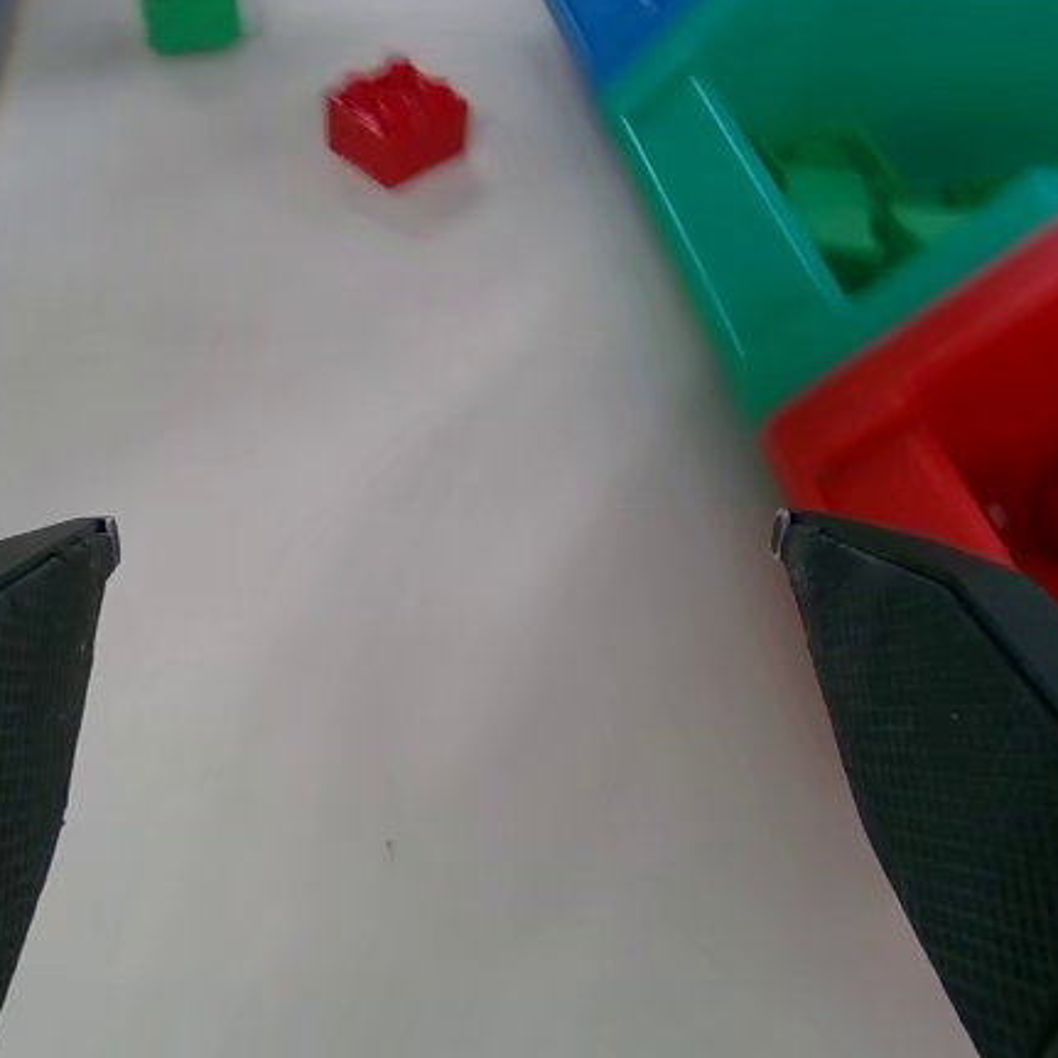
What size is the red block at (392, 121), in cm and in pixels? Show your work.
True size ~ 4.1 cm
Edge pixels: (334, 151), (455, 90)
Size in the image = sqrt((455 - 334)**2 + (151 - 90)**2) = 136 px
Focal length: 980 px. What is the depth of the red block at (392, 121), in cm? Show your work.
Depth = focal length * true size / size in the image = 980 * 4.1 / 136 = 29.5 cm
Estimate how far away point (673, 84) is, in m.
0.254
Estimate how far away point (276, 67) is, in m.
0.340
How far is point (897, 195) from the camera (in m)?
0.249
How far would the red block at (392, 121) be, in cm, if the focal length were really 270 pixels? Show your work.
Depth = focal length * true size / size in the image = 270 * 4.1 / 136 = 8.1 cm
